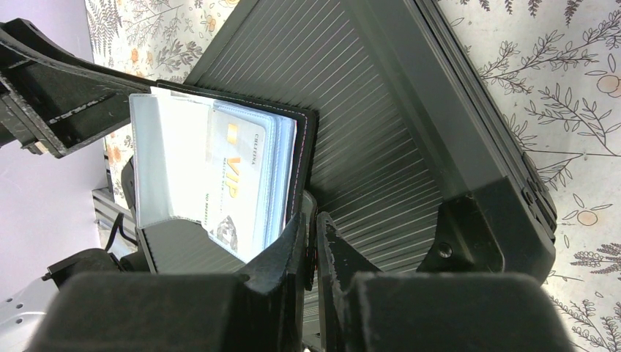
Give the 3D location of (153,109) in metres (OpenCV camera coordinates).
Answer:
(-0.119, -0.052, 0.233)

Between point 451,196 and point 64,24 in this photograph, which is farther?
point 64,24

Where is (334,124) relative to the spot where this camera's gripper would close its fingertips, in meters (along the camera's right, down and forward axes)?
(0.011, -0.046, 0.009)

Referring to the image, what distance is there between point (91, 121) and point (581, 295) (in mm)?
360

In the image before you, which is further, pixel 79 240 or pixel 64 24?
pixel 79 240

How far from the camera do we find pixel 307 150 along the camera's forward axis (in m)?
0.166

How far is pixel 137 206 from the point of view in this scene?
0.799ft

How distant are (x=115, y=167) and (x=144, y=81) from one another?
372 millimetres

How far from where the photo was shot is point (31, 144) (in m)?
0.224

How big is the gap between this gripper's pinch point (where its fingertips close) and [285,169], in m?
0.039

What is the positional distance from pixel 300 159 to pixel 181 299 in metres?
0.140

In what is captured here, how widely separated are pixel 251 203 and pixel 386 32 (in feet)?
0.403

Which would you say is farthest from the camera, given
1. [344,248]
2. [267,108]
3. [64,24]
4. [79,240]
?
[79,240]

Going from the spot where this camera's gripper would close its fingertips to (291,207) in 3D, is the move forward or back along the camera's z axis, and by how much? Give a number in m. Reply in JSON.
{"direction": "forward", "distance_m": 0.034}

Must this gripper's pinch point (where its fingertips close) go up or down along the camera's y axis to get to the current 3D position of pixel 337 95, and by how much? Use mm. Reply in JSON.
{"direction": "up", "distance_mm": 59}

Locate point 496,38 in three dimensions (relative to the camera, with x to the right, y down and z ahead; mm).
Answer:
(114, -88, 196)

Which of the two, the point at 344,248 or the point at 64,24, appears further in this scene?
the point at 64,24

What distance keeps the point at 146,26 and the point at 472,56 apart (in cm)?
41.7

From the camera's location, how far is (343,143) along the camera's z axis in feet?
0.516

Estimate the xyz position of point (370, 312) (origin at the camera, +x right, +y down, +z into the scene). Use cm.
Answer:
(0.6, 1.3, 3.1)

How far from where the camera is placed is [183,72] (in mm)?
398

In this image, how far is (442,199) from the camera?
131mm

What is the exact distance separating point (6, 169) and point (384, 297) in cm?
78.1

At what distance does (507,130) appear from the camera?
0.181 m

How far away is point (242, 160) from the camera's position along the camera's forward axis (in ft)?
0.643

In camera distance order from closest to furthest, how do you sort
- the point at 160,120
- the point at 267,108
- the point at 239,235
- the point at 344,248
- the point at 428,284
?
the point at 428,284, the point at 344,248, the point at 267,108, the point at 239,235, the point at 160,120

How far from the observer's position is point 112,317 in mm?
31
